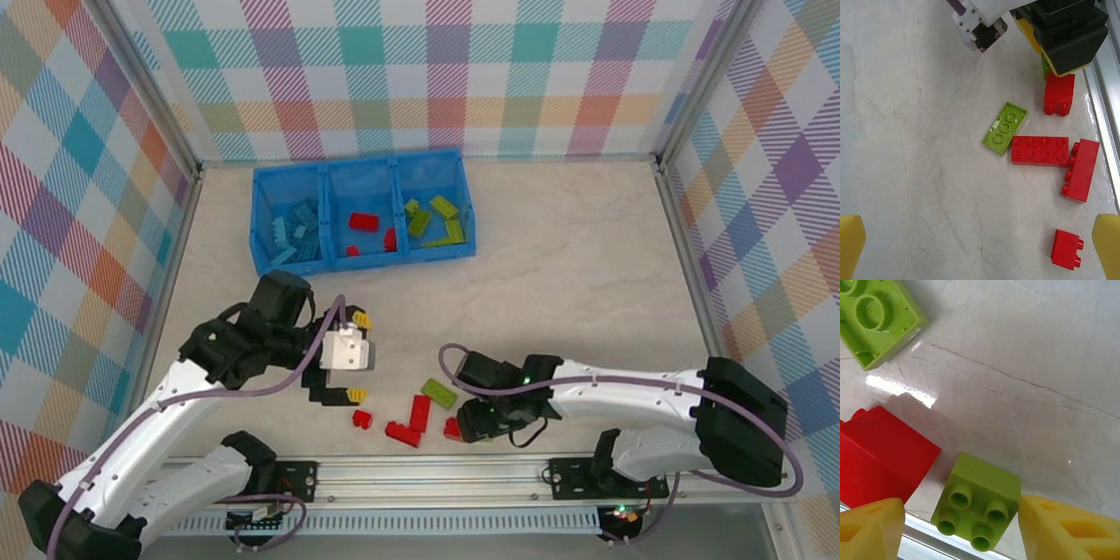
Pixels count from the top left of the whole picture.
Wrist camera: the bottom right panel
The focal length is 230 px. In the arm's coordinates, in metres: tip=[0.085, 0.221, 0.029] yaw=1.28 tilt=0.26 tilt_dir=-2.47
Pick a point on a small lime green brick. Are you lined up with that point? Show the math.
Small lime green brick: pixel (978, 501)
Going straight down, the gripper lands at: (960, 505)
Error right in the picture ≈ 0.007 m
Error up in the picture ≈ 0.001 m
Picture right, in the arm's axes = (cos(yaw), sin(yaw)) = (cos(1.28), sin(1.28)) = (0.287, 0.958)
Picture up, in the arm's axes = (-sin(yaw), cos(yaw)) = (-0.958, 0.287)
Move = error right × picture right + error up × picture up = 0.007 × (0.287, 0.958) + 0.001 × (-0.958, 0.287) = (0.001, 0.007) m
New position = tip + move = (0.085, 0.221) + (0.001, 0.007) = (0.086, 0.228) m
Length of the move = √(0.001² + 0.007²) = 0.007 m
Lined up (within 0.02 m)? 0.007 < 0.02, so yes
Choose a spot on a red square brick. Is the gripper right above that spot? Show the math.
Red square brick: pixel (877, 461)
Going straight down, the gripper lands at: (960, 505)
Error right in the picture ≈ -0.030 m
Error up in the picture ≈ 0.022 m
Picture right, in the arm's axes = (cos(yaw), sin(yaw)) = (cos(1.28), sin(1.28)) = (0.287, 0.958)
Picture up, in the arm's axes = (-sin(yaw), cos(yaw)) = (-0.958, 0.287)
Move = error right × picture right + error up × picture up = -0.030 × (0.287, 0.958) + 0.022 × (-0.958, 0.287) = (-0.030, -0.022) m
New position = tip + move = (0.085, 0.221) + (-0.030, -0.022) = (0.055, 0.199) m
Length of the move = √((-0.030)² + (-0.022)²) = 0.037 m
Lined up (within 0.02 m)? 0.037 ≥ 0.02, so no
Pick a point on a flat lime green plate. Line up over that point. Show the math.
Flat lime green plate: pixel (866, 315)
Going straight down, the gripper lands at: (960, 505)
Error right in the picture ≈ -0.039 m
Error up in the picture ≈ 0.075 m
Picture right, in the arm's axes = (cos(yaw), sin(yaw)) = (cos(1.28), sin(1.28)) = (0.287, 0.958)
Picture up, in the arm's axes = (-sin(yaw), cos(yaw)) = (-0.958, 0.287)
Move = error right × picture right + error up × picture up = -0.039 × (0.287, 0.958) + 0.075 × (-0.958, 0.287) = (-0.083, -0.016) m
New position = tip + move = (0.085, 0.221) + (-0.083, -0.016) = (0.002, 0.205) m
Length of the move = √((-0.083)² + (-0.016)²) = 0.085 m
Lined up before moving (within 0.02 m)? 0.085 ≥ 0.02, so no
